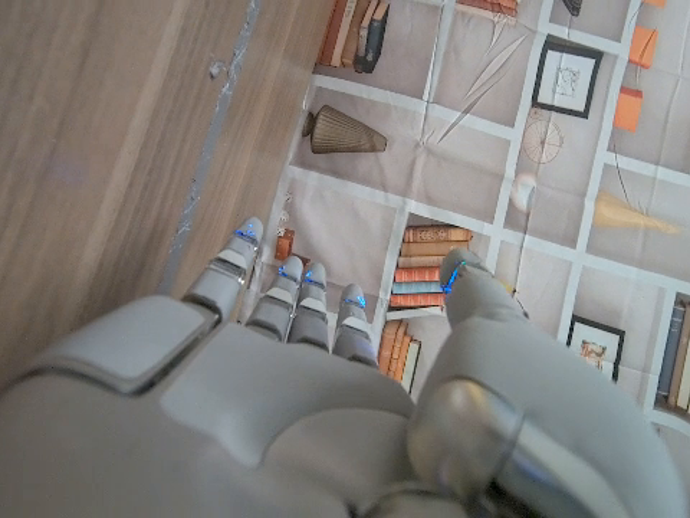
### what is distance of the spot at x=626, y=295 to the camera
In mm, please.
About 543 mm.

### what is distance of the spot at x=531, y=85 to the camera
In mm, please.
About 540 mm.

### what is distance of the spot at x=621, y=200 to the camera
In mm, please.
About 549 mm.

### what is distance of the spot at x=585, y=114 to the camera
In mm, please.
About 548 mm.

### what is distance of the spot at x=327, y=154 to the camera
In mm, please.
About 502 mm.

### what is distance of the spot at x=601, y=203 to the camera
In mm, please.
About 544 mm.

